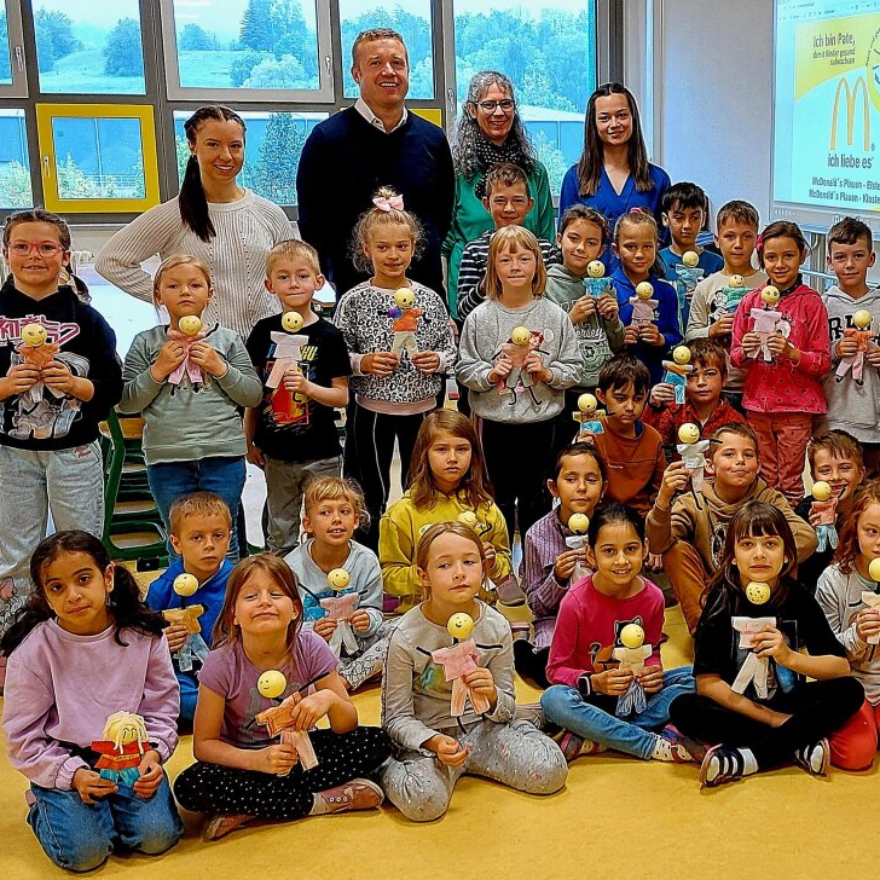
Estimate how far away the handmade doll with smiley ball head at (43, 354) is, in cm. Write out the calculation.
Opposite edges: (24, 324), (40, 401)
Physical size ≈ 24.4 cm
Size in pixels = sqrt((40 - 24)^2 + (401 - 324)^2) = 79 px
Focal length ≈ 1230 px
Depth = focal length * physical size / size in pixels = 1230 * 24.4 / 79 = 379.9 cm
